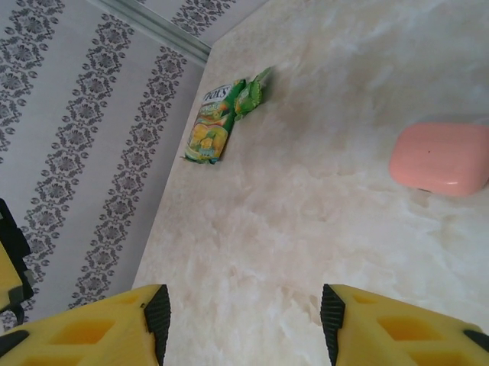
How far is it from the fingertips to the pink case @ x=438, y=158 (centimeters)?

15.6 centimeters

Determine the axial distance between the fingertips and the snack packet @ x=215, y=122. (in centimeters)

42.6 centimeters

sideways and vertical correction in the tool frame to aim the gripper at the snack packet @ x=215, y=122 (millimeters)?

left 48 millimeters / down 49 millimeters

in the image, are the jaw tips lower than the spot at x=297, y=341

no

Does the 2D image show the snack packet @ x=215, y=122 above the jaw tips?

yes

